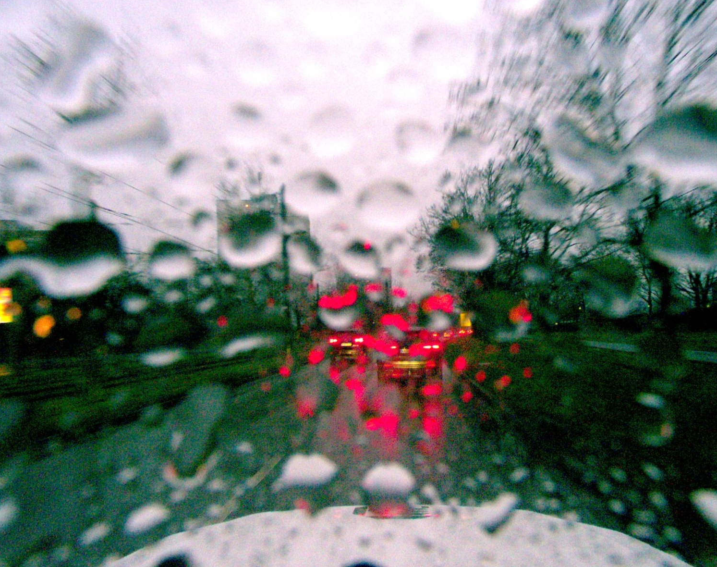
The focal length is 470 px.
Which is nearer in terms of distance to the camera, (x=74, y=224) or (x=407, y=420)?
(x=74, y=224)

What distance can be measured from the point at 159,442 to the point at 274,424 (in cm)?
175

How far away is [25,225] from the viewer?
66.1 feet

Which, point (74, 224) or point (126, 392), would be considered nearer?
point (74, 224)

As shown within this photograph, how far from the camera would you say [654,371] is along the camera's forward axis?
1121 centimetres

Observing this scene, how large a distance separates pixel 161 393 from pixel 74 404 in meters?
1.60

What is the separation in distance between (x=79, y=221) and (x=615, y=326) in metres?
56.6

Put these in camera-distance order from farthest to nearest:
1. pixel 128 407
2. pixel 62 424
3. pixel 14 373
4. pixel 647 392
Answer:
pixel 14 373, pixel 128 407, pixel 647 392, pixel 62 424

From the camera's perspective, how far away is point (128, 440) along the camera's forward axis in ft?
22.2

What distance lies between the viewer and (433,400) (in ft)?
39.2

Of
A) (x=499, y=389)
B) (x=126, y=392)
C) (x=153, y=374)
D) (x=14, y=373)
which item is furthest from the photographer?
(x=14, y=373)

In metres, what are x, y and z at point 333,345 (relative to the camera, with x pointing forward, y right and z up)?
(22.23, -1.17, -2.98)

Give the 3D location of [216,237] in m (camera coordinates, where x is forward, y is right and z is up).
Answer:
(17.38, -5.07, 1.57)

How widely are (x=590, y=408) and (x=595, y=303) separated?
7530cm

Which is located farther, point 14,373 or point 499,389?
point 14,373

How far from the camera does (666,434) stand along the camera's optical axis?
514 cm

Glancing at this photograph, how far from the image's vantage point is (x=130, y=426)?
7.85m

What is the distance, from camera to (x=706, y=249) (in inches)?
655

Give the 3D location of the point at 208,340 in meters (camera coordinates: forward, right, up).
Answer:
(64.87, -20.47, -7.94)

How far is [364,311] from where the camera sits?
12.4 meters

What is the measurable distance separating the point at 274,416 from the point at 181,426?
1.51 meters

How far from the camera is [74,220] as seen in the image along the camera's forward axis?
362 inches

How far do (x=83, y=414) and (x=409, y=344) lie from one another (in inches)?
292
